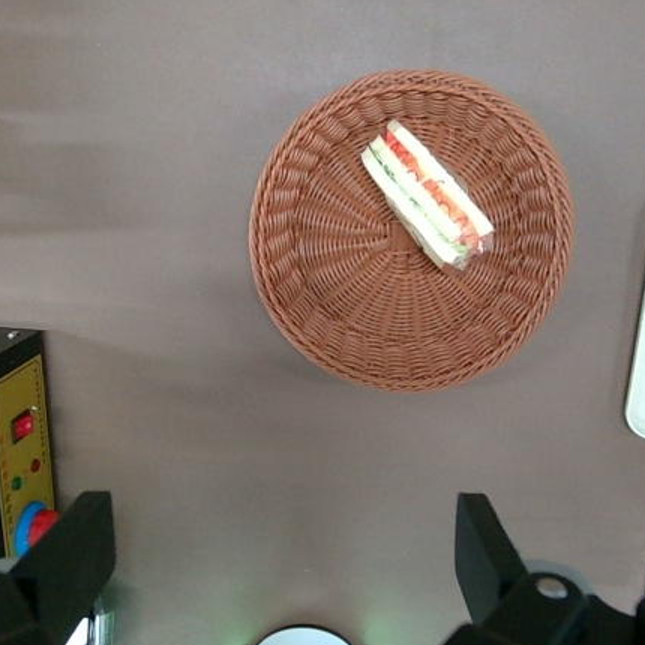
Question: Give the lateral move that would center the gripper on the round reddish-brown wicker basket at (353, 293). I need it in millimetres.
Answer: right by 35 millimetres

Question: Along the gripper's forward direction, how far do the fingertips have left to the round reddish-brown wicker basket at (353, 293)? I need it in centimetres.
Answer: 43.3 centimetres

